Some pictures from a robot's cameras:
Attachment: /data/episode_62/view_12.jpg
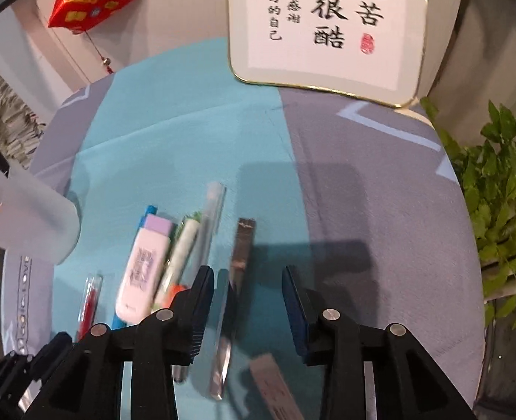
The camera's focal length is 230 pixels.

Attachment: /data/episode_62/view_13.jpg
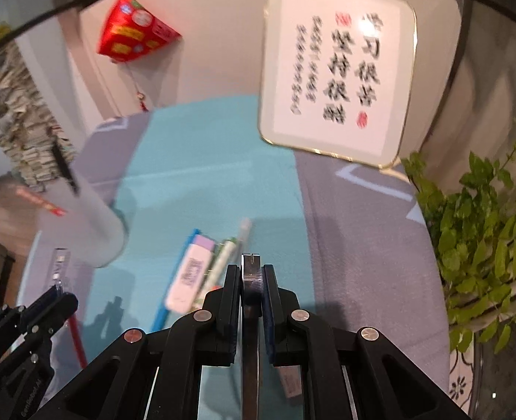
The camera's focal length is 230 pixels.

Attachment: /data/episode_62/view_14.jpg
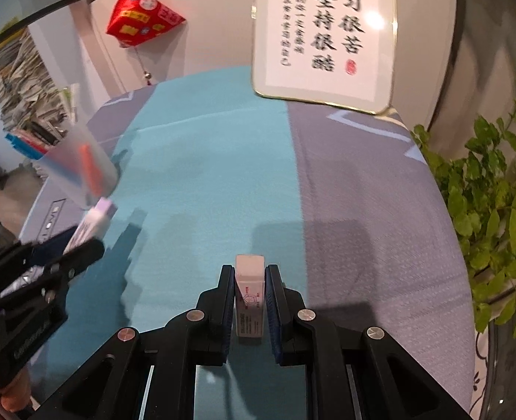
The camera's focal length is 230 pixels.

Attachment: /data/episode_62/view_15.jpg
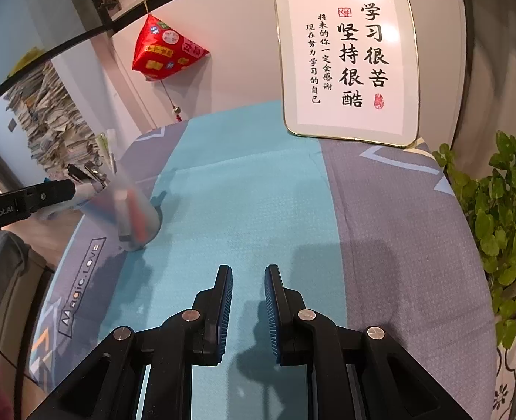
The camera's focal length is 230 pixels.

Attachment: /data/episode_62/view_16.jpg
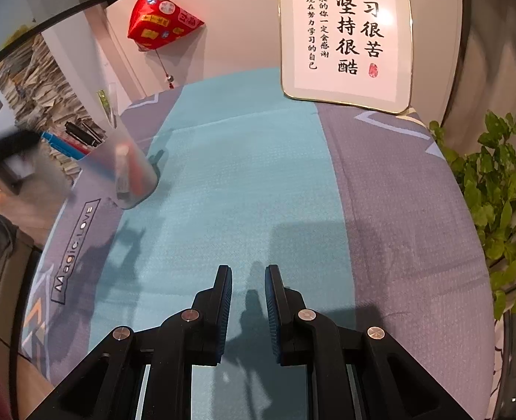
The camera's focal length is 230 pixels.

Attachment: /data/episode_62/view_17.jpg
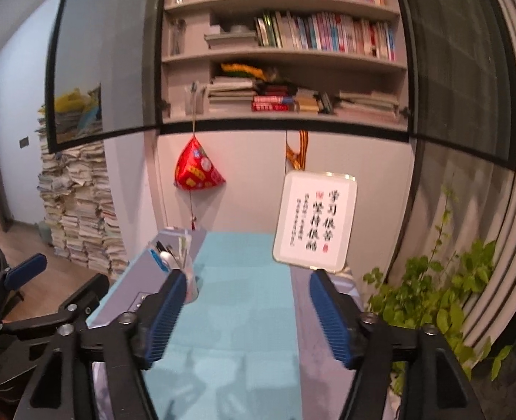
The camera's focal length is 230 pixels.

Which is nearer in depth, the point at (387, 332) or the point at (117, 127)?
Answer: The point at (387, 332).
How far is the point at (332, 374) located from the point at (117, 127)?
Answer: About 83.8 cm.
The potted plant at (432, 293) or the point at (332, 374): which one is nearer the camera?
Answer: The point at (332, 374).
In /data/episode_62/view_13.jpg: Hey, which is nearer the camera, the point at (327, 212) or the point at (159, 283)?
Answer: The point at (159, 283).
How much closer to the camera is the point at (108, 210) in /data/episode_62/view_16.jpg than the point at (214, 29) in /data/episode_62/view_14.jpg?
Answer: 19.8 cm.
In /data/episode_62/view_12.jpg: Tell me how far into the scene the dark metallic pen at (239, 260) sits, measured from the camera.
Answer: About 14.6 cm.
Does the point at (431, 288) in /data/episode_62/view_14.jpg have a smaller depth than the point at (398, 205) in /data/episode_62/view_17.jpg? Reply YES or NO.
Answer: YES.
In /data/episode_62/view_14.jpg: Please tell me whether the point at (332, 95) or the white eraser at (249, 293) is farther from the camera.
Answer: The point at (332, 95).
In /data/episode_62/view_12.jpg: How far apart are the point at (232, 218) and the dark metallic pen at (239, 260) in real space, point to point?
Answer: About 3.0 cm.
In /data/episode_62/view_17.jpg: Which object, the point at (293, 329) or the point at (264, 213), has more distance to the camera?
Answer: The point at (264, 213).
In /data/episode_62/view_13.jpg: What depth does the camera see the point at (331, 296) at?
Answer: About 19.2 cm.
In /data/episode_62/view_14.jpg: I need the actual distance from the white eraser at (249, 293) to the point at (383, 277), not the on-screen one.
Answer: About 10.1 cm.
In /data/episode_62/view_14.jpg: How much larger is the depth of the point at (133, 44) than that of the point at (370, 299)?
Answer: About 28.1 cm.
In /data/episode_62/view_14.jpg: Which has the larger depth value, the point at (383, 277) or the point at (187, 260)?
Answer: The point at (187, 260).
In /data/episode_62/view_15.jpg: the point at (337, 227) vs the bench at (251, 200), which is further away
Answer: The bench at (251, 200).
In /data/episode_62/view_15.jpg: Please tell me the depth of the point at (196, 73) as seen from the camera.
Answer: About 55.4 cm.
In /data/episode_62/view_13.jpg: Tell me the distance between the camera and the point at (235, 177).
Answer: About 27.8 cm.
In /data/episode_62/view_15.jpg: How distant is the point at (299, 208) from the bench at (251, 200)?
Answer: About 5.6 cm.
